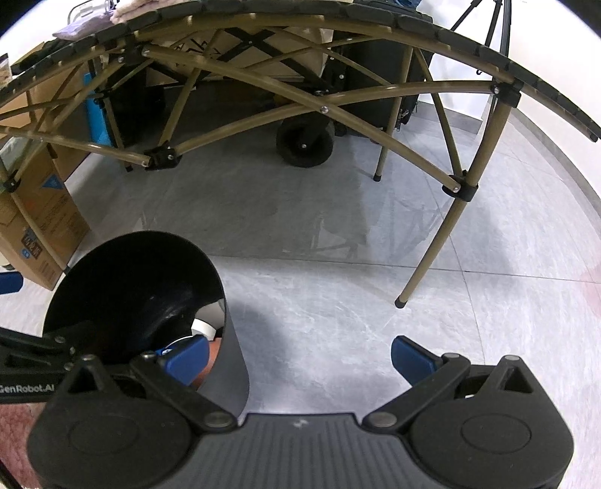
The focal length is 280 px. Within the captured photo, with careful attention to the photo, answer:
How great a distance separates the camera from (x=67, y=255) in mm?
555

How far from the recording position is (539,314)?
1.865 feet

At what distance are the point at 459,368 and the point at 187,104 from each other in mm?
1419

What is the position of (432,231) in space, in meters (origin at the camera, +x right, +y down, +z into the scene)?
(0.357, -0.109, 0.703)

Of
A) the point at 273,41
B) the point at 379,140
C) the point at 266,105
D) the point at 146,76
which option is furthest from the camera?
the point at 266,105

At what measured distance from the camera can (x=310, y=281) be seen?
58.7cm

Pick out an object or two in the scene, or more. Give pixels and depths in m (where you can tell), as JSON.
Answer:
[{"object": "bin", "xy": [237, 369]}, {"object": "cart wheel", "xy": [304, 145], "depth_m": 0.738}]

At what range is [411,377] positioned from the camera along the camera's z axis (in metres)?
0.112

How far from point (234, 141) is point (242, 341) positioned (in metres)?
0.713

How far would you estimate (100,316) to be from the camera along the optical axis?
0.299m

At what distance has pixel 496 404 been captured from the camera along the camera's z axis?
2.06 inches

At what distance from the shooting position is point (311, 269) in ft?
1.985

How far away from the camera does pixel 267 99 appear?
3.424 ft

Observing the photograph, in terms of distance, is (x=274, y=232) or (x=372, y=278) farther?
(x=274, y=232)

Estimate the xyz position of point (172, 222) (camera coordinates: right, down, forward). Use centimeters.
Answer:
(-33.3, -12.6, 66.1)

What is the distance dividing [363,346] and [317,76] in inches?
26.81

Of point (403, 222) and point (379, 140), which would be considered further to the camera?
point (403, 222)

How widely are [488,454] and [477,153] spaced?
1.152 ft
